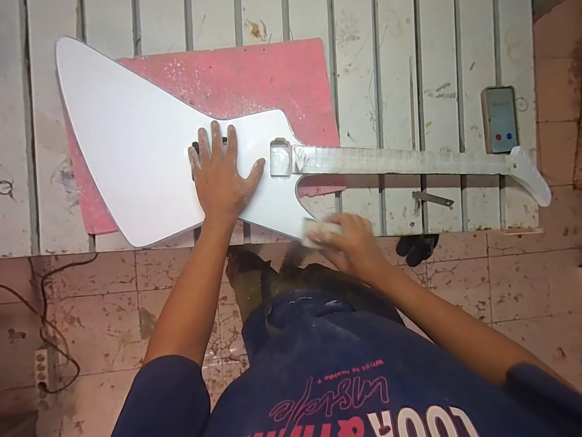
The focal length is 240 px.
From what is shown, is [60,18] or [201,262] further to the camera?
[60,18]

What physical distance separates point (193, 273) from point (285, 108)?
0.380 m

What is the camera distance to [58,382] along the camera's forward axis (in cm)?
117.0

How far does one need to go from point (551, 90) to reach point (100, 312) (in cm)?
280.6

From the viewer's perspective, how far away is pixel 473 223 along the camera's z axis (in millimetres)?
593

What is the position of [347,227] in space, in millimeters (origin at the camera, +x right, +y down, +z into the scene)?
(100, 17, 433)

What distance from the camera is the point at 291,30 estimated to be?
541mm

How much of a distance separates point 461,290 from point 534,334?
520 millimetres

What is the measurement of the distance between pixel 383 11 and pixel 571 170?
5.690ft

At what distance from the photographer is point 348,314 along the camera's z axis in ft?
1.344

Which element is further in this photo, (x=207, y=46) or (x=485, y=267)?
(x=485, y=267)

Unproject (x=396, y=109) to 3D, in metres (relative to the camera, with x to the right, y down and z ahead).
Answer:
(0.246, -0.253, 0.567)

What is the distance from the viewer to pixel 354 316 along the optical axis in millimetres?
400

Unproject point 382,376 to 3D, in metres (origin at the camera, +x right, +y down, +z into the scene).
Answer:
(0.098, 0.168, 0.261)

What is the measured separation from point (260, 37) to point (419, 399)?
2.186ft

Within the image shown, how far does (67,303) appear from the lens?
1.211 metres

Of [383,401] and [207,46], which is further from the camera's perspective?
[207,46]

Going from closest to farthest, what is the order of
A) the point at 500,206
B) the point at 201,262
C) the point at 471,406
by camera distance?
the point at 471,406 < the point at 201,262 < the point at 500,206

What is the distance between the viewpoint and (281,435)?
225mm

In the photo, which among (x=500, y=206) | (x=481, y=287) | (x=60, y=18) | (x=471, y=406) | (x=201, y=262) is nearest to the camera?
(x=471, y=406)

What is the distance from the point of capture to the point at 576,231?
145.5cm

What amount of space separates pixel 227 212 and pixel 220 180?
0.061 meters

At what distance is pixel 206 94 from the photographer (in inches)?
20.08
